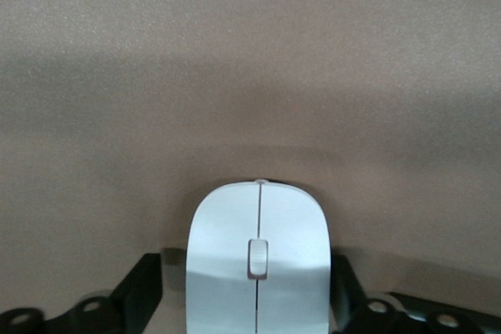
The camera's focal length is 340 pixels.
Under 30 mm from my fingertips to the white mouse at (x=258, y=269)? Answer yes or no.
No.

